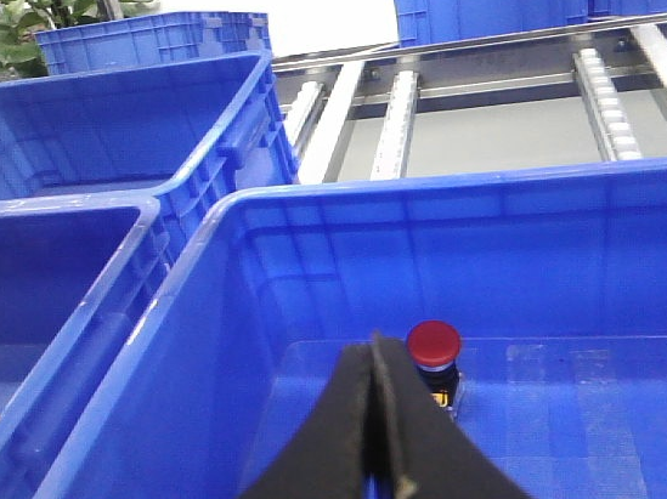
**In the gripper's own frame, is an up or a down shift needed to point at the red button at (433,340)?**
Down

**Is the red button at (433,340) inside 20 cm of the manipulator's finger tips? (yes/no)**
No

